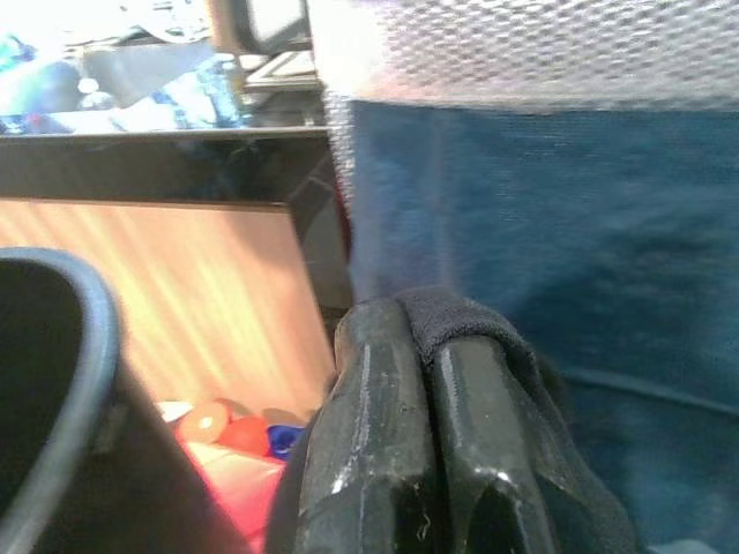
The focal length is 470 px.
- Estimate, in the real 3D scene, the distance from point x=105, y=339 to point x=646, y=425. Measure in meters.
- 0.380 meters
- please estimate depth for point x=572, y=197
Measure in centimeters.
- 30.2 centimeters
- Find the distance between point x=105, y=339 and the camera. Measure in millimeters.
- 173 millimeters
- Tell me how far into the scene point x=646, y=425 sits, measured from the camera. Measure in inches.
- 14.4 inches
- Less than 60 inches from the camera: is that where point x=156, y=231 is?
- yes
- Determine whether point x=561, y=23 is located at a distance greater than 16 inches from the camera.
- no
